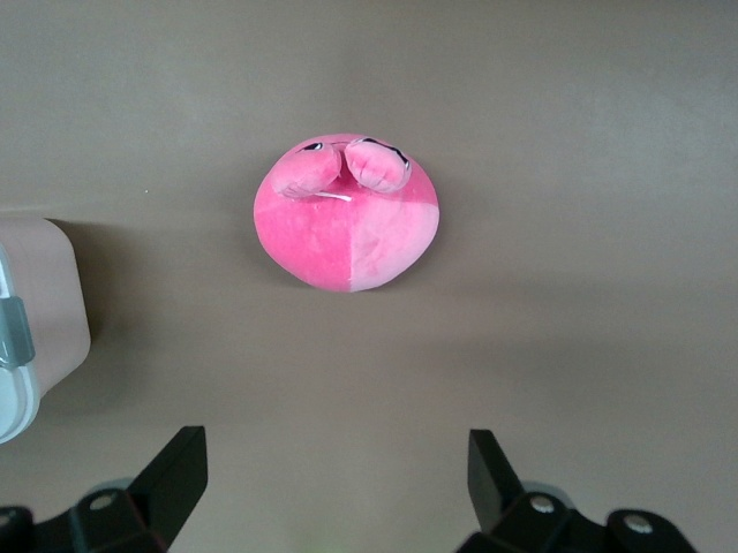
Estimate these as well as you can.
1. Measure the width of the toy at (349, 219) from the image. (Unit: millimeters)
162 mm
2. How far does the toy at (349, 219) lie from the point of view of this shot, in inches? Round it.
15 in
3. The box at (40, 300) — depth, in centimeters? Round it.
42 cm
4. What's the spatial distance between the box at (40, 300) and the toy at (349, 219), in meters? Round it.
0.31 m
